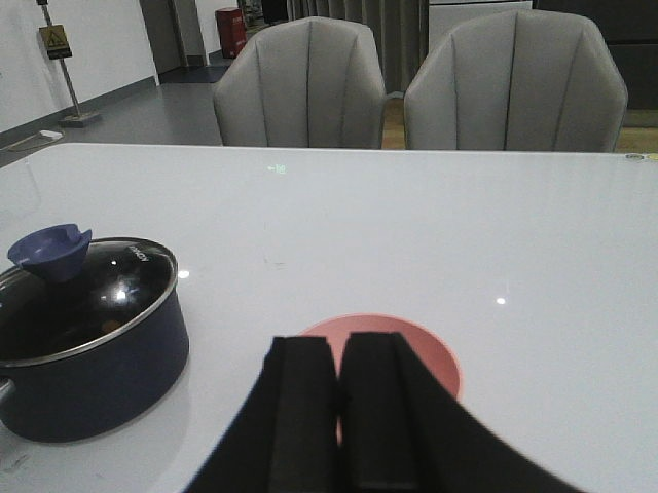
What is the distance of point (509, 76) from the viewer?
121.3cm

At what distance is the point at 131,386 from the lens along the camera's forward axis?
1.287 ft

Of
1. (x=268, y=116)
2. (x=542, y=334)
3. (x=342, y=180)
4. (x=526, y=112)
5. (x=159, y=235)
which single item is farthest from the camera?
(x=268, y=116)

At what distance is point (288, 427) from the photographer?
80mm

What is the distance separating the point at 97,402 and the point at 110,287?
0.087 meters

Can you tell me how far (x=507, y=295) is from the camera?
516 millimetres

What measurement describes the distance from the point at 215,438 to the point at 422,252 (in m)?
0.322

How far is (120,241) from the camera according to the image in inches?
19.55

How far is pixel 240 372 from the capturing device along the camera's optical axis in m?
0.448

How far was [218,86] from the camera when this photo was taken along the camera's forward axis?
53.56 inches

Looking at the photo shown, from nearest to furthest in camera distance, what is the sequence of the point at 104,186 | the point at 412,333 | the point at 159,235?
the point at 412,333, the point at 159,235, the point at 104,186

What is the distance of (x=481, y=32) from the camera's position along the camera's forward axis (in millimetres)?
1212

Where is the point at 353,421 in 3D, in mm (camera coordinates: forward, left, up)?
(81, -4, -30)

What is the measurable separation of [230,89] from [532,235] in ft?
3.211

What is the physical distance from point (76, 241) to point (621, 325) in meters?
0.476

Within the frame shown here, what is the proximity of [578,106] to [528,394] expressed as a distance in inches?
35.87

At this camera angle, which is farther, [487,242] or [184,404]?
[487,242]

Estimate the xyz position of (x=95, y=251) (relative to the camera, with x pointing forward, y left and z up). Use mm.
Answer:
(481, 218, -15)

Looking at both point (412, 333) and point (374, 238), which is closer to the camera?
point (412, 333)

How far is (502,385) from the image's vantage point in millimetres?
413

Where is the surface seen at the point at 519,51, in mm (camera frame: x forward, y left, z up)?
(1194, -452, 428)

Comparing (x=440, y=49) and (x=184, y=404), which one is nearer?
(x=184, y=404)
